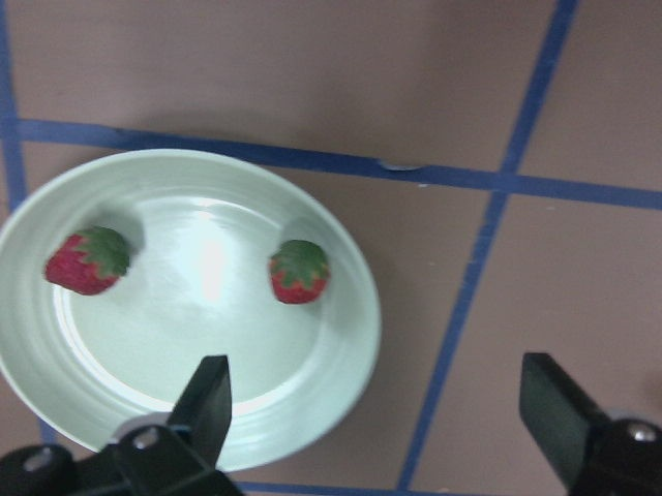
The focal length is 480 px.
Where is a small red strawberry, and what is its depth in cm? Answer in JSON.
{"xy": [88, 264], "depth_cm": 21.7}
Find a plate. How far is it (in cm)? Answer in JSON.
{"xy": [99, 361], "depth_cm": 27.2}
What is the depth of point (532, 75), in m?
0.218
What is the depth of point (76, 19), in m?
0.203
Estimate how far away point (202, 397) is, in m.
0.118
